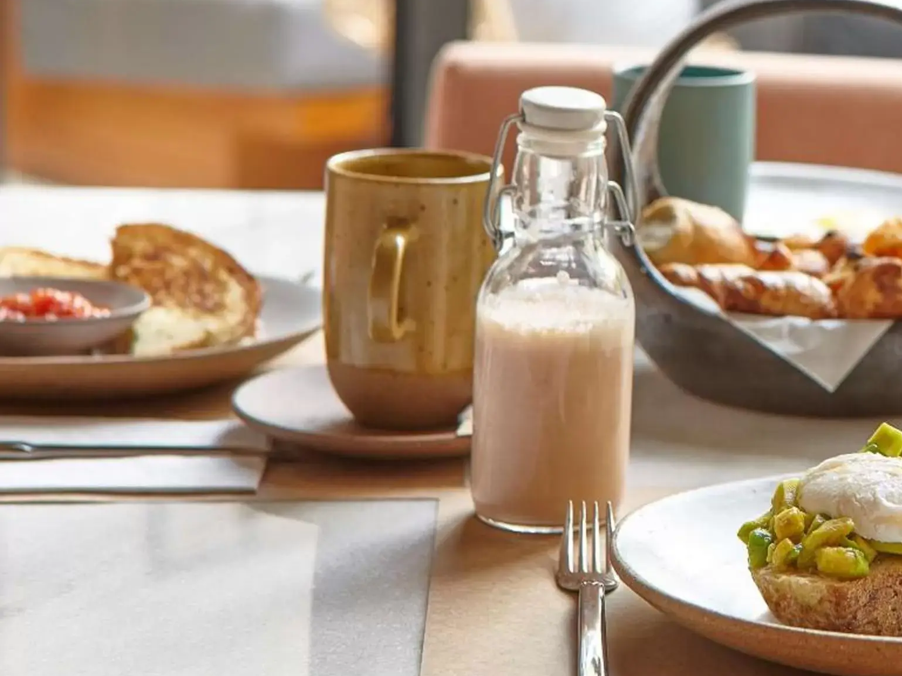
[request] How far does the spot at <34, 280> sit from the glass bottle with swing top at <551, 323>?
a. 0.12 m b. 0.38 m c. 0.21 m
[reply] b.
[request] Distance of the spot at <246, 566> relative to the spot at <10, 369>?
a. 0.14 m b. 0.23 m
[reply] b.
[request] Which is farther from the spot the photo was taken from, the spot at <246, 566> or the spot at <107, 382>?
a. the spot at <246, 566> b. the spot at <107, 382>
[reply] b.
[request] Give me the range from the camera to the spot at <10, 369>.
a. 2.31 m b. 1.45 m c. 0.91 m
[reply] b.
